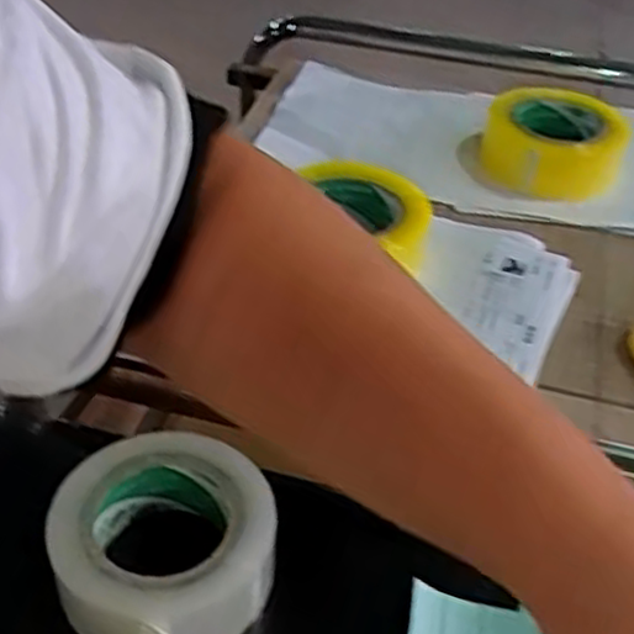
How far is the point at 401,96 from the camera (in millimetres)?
918

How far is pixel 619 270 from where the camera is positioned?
72.1 cm

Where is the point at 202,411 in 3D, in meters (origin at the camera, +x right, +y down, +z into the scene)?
(-0.079, 0.065, 0.580)

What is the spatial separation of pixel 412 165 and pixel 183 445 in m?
0.44

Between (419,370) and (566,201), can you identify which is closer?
(419,370)

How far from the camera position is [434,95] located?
911 millimetres

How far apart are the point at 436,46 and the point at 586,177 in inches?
9.78

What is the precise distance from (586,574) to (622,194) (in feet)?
2.00

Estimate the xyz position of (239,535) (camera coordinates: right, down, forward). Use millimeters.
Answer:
(-45, 127, 488)

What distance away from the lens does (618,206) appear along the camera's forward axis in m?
0.79

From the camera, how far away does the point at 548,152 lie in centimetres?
78.7

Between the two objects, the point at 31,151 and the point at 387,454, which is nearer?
the point at 31,151

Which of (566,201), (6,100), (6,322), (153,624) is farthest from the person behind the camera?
(566,201)

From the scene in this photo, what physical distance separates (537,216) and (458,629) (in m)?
0.40

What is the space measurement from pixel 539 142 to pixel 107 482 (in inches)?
19.69

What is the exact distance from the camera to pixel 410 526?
0.29 m

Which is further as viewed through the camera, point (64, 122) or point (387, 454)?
point (387, 454)

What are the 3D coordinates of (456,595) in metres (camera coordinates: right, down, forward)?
(0.086, 0.171, 0.519)

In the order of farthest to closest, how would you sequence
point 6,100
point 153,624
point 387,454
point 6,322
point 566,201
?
point 566,201 → point 153,624 → point 387,454 → point 6,322 → point 6,100

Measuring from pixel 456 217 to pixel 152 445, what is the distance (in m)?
0.38

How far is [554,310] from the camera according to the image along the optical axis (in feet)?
2.26

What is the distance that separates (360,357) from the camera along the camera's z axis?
28.8cm

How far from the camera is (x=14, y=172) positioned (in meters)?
0.23
